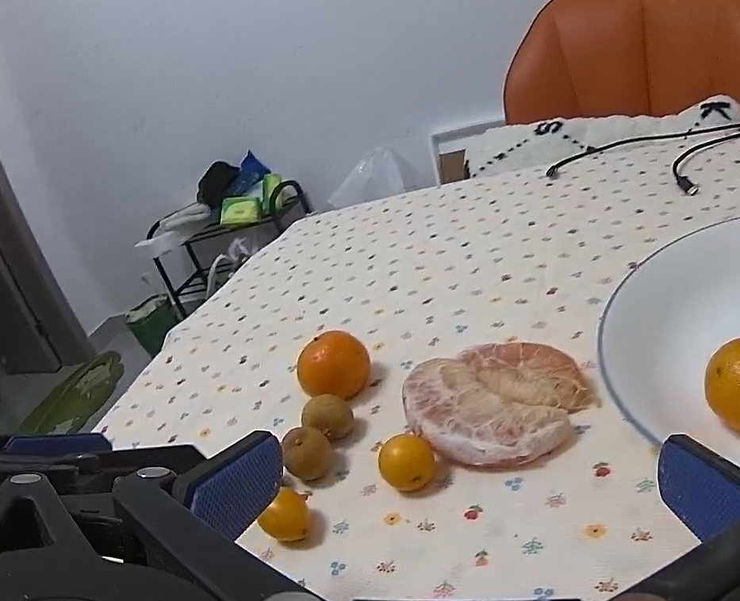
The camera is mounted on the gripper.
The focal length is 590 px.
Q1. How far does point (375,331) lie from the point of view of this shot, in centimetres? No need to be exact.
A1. Roughly 40 cm.

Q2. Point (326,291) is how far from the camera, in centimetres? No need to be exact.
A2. Roughly 49 cm.

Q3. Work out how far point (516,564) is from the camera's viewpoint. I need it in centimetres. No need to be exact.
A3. Roughly 20 cm.

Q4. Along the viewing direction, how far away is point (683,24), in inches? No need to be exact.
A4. Roughly 30 in.

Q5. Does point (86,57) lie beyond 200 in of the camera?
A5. Nope.

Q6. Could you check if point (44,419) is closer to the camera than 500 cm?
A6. Yep.

